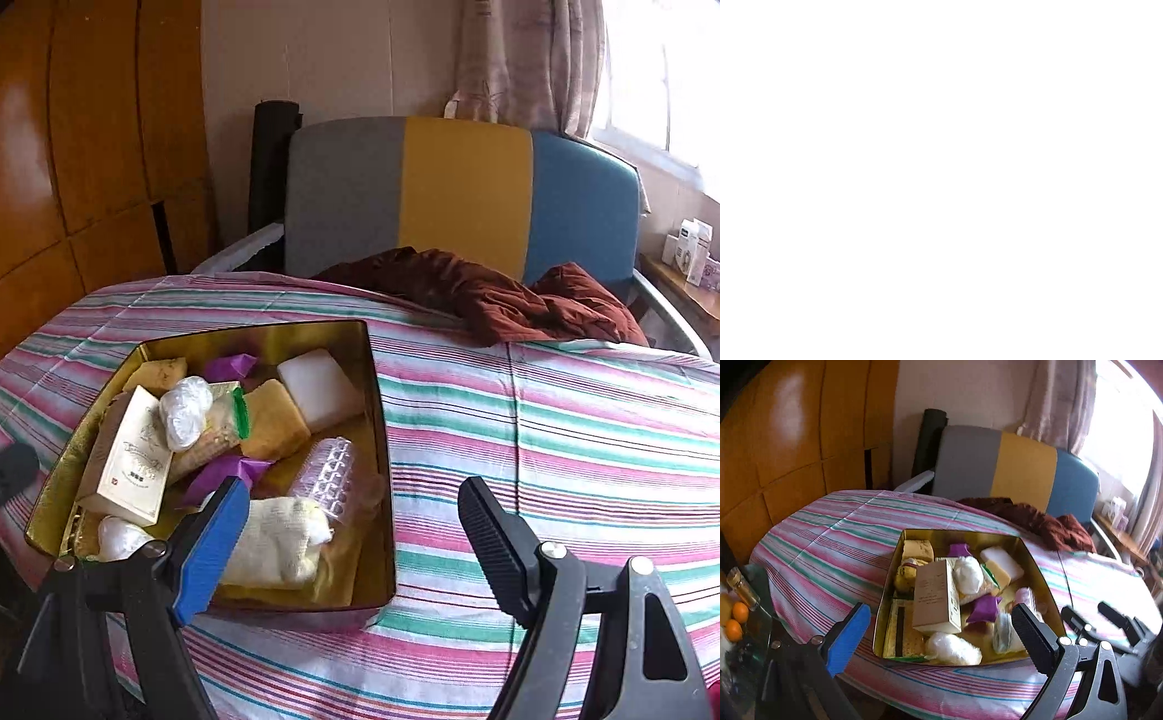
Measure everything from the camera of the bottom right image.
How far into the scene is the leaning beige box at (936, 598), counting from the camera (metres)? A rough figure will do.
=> About 0.21 m.
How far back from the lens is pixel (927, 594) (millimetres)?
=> About 217 mm.
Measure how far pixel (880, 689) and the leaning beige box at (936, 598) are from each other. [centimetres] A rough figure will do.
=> About 15 cm.
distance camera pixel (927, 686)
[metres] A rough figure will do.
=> About 0.18 m.
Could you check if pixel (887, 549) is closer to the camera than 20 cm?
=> No.
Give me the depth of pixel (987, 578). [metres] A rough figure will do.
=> About 0.27 m.
